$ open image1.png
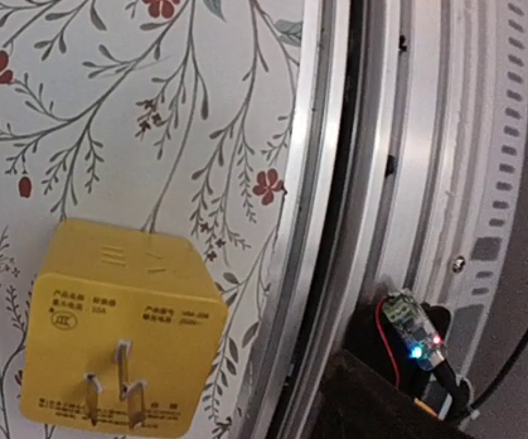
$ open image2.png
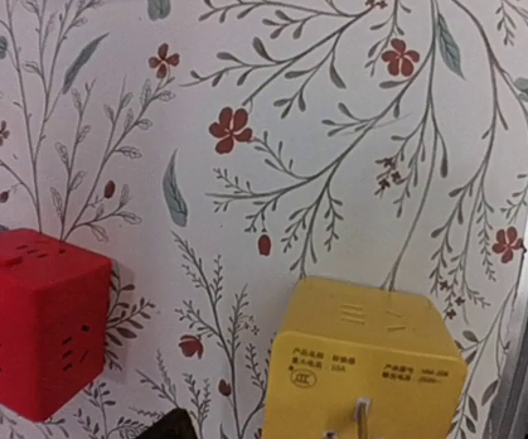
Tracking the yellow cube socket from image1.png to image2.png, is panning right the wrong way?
No

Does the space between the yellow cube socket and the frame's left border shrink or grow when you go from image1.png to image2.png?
Grow

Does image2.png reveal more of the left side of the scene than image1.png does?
Yes

